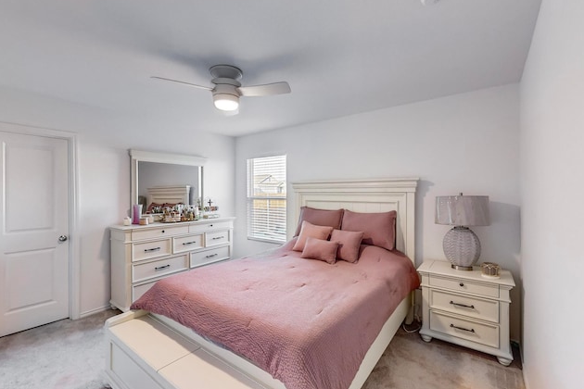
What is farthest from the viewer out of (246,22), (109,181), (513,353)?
(109,181)

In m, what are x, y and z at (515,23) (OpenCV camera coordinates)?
(1.32, -1.01, 1.54)

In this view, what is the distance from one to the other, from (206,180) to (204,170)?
152mm

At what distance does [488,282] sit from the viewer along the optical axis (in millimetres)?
2139

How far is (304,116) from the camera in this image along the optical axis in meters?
3.43

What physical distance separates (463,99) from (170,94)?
116 inches

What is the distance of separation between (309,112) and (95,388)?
10.5ft

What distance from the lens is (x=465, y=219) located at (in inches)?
88.7

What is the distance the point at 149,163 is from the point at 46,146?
3.34ft

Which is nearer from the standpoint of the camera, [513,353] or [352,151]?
[513,353]

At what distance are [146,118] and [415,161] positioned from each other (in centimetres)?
342

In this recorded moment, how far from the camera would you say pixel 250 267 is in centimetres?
241

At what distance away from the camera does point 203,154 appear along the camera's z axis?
420 centimetres

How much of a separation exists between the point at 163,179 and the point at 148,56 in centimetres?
208

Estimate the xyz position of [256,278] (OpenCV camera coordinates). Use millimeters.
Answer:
(-287, 673, 2112)

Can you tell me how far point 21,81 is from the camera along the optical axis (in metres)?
2.38

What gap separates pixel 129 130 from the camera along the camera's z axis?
11.0ft

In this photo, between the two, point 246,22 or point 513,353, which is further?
point 513,353

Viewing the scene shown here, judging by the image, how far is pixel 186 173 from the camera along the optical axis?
3.97 m

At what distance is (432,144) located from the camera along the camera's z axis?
9.18ft

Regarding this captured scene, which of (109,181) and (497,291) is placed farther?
(109,181)

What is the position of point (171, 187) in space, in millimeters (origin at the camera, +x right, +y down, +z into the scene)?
(-1752, -102, 3804)

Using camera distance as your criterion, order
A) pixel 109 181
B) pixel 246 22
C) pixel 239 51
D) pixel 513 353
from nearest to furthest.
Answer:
pixel 246 22 → pixel 239 51 → pixel 513 353 → pixel 109 181
